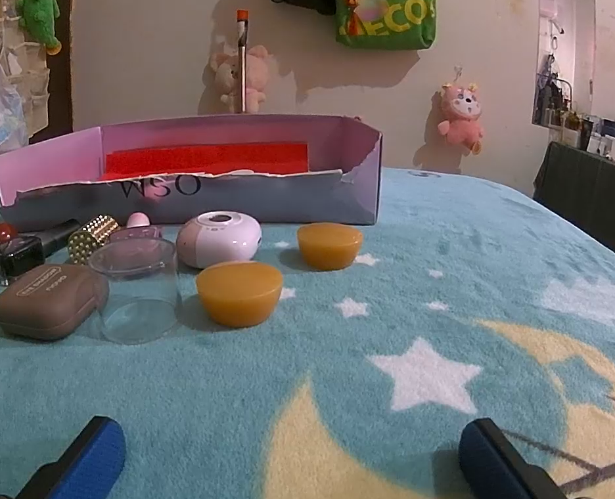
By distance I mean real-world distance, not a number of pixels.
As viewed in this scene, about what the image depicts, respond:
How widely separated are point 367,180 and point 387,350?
0.155 meters

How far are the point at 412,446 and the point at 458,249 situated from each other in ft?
0.587

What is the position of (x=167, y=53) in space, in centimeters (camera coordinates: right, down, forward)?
(-48.2, -71.7, 126.1)

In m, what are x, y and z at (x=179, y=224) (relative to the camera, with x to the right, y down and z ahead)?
(-0.094, -0.020, 0.286)

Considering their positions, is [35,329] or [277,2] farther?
[277,2]

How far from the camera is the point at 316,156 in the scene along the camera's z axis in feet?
1.594

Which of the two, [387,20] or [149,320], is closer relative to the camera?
[149,320]

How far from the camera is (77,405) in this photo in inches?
4.51

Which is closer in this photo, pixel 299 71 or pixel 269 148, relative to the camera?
pixel 269 148

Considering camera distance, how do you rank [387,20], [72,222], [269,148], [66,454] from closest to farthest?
[66,454], [72,222], [269,148], [387,20]

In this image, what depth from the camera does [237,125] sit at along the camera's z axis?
469mm

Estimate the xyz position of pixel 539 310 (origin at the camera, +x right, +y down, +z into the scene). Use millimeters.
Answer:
(122, 28, 184)

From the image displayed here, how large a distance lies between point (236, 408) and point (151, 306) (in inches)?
2.23

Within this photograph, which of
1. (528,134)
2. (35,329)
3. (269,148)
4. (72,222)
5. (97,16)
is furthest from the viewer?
(528,134)

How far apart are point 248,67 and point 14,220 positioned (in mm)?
1097

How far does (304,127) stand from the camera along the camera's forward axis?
47.4cm

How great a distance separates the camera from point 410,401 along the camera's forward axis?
12.5cm

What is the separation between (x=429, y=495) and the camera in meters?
0.090

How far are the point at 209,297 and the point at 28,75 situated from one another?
4.171 ft

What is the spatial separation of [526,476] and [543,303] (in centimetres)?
14.8

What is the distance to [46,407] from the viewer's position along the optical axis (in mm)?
111

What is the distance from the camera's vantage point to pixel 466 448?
0.097 metres

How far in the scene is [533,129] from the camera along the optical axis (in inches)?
53.46
